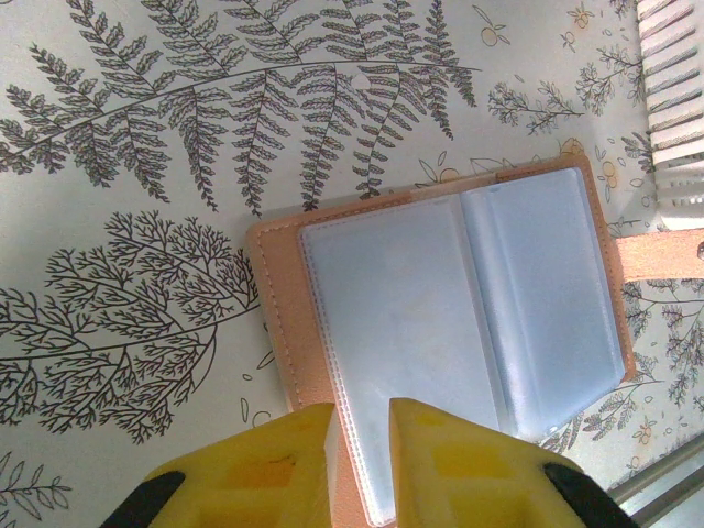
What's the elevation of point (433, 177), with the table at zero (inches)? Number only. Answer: 0
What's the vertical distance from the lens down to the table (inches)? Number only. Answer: 5
